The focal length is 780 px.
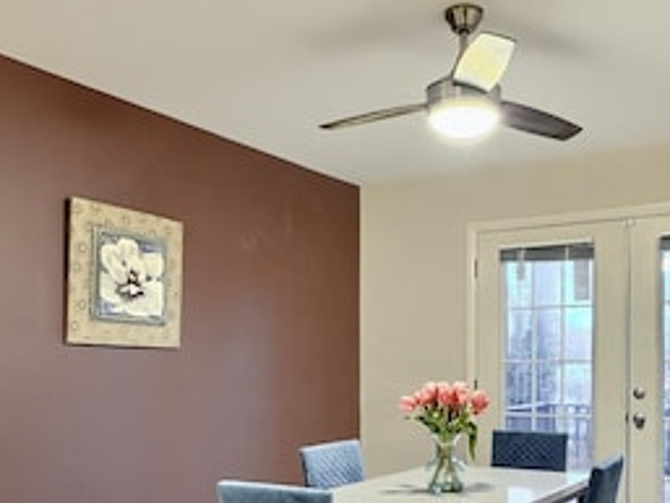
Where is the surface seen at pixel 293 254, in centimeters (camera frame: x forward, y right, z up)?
(466, -23, -4)

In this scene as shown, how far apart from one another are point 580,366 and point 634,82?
1.65m

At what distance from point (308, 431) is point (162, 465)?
1139mm

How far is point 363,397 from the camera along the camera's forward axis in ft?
16.6

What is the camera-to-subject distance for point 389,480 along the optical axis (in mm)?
2902

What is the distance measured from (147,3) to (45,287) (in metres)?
1.23

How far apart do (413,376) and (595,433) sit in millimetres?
1227

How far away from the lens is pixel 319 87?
3.51m

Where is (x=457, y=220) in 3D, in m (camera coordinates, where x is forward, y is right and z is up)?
(4.83, 0.76, 0.17)

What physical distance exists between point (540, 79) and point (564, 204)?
4.10 feet

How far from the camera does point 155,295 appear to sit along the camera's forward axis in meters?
3.73

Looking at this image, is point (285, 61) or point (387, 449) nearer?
point (285, 61)

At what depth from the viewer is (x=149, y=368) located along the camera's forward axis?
3.71 m

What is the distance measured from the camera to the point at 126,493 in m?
3.51

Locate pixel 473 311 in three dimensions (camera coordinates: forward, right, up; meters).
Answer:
(4.70, 0.85, -0.38)

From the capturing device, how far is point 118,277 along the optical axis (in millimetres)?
3589

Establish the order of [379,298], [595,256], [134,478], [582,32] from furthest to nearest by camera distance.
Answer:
1. [379,298]
2. [595,256]
3. [134,478]
4. [582,32]

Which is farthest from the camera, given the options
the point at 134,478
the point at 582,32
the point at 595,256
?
the point at 595,256

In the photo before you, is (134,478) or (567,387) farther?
(567,387)

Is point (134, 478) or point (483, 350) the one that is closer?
point (134, 478)

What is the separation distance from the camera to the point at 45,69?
3430mm

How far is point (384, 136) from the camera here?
4159 millimetres

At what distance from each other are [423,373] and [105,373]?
208cm
